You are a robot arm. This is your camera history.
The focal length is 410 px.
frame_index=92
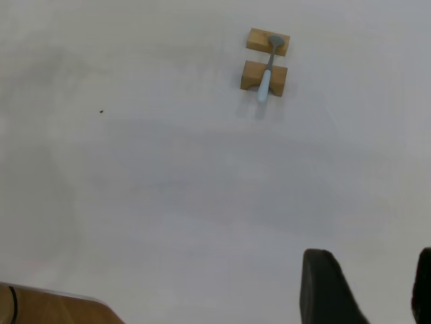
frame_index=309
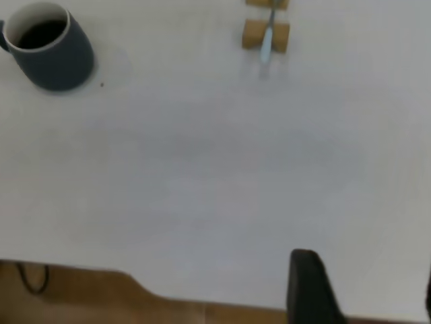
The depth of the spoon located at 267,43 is fifty-four centimetres.
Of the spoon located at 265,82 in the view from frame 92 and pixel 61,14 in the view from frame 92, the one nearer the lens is the spoon located at 265,82 in the view from frame 92.
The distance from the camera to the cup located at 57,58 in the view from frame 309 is forty-nine centimetres.
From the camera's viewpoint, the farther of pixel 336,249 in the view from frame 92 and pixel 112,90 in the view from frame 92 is pixel 112,90 in the view from frame 92.
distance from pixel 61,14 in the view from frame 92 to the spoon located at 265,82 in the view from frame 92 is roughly thirty-four centimetres
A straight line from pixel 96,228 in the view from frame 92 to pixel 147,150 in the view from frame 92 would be twelve centimetres long.
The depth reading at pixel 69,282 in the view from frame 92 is forty-five centimetres.
